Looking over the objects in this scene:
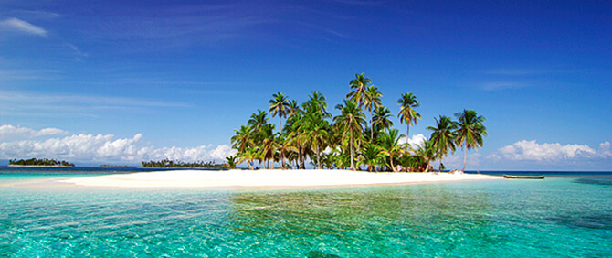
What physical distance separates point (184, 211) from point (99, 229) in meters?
4.10

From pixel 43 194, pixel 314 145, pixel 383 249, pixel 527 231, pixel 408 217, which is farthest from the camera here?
pixel 314 145

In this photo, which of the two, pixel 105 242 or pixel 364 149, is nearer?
pixel 105 242

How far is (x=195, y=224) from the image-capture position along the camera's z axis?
39.3 ft

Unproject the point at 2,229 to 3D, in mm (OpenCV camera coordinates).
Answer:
(-10297, 3391, 11023)

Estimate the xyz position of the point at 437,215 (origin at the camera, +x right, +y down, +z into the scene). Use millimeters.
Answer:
(5756, 3764, 14180)

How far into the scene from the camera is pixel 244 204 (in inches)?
684

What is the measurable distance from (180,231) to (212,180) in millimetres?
23199

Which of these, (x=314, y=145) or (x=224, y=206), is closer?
(x=224, y=206)

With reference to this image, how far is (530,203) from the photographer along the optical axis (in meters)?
19.0

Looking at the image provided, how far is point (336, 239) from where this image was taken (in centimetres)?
984

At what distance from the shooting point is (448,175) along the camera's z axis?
57219mm

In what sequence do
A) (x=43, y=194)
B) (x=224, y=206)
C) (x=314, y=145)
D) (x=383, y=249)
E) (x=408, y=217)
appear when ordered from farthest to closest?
1. (x=314, y=145)
2. (x=43, y=194)
3. (x=224, y=206)
4. (x=408, y=217)
5. (x=383, y=249)

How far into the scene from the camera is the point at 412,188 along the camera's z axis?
29.6 meters

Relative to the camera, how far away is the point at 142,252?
850 centimetres

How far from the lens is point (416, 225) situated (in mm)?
11938

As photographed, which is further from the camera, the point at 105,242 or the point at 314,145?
the point at 314,145

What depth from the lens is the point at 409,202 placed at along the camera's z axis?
61.3 ft

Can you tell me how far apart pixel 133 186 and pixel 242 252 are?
24.4m

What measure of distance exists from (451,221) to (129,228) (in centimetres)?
1189

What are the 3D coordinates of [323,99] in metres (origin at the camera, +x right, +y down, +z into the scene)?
(3.72, -6.20, 67.94)

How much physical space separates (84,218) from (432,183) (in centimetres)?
3556

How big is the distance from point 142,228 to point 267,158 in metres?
59.3
